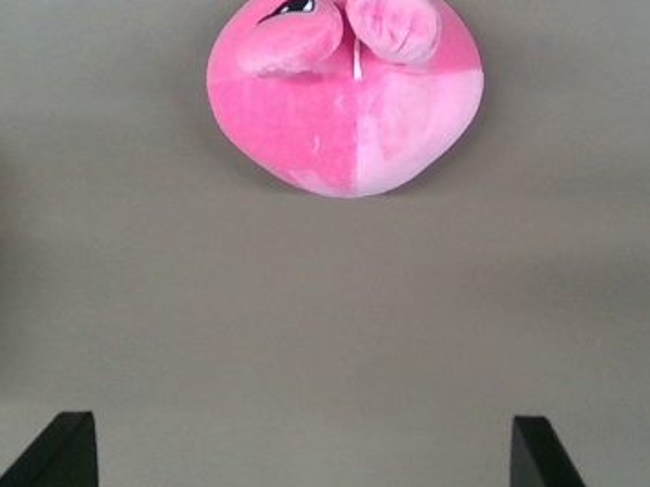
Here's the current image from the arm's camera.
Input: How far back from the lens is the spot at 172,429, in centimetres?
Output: Approx. 66.0 centimetres
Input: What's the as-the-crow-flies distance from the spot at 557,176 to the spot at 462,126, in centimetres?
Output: Approx. 13.5 centimetres
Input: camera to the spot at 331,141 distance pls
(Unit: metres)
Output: Approx. 0.436 metres
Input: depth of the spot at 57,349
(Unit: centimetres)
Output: Approx. 64.3 centimetres
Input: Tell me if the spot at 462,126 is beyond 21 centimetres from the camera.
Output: Yes
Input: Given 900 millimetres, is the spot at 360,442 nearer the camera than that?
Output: Yes
